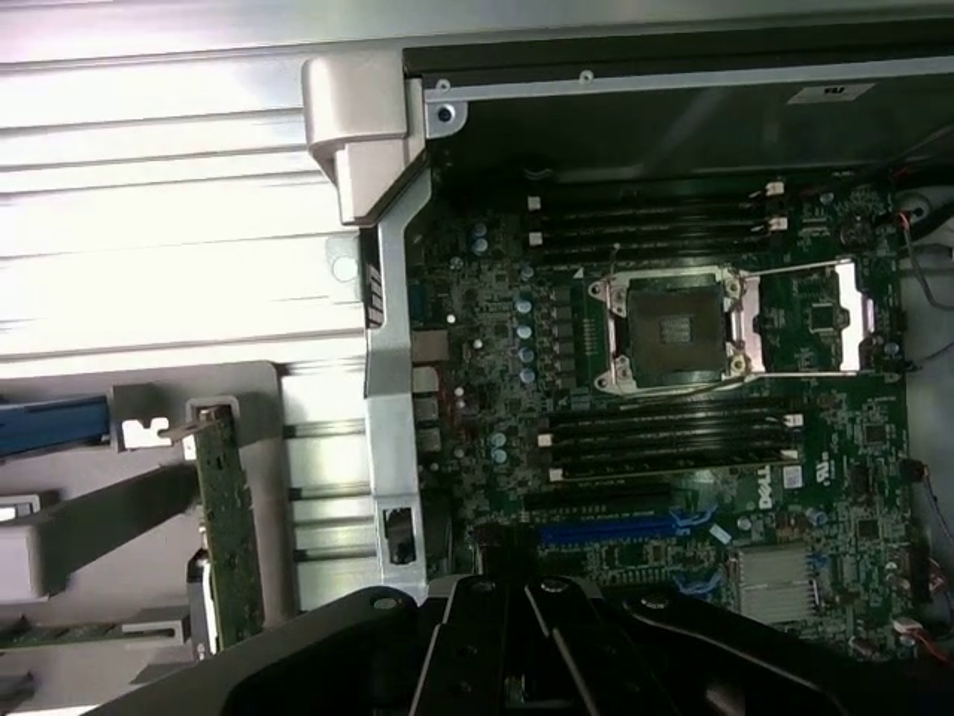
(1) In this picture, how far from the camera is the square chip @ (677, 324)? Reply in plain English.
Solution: The square chip @ (677, 324) appears at a camera distance of 35.4 centimetres.
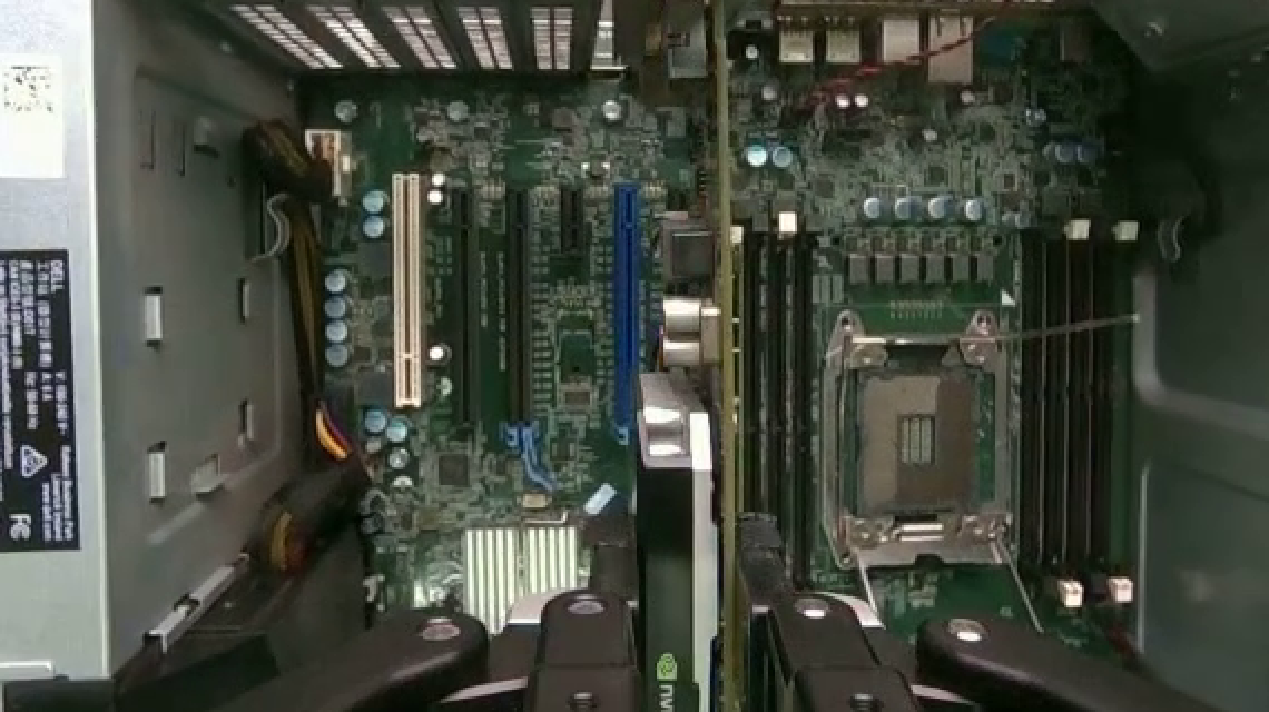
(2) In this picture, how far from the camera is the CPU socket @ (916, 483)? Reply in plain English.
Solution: The CPU socket @ (916, 483) appears at a camera distance of 34.9 centimetres.
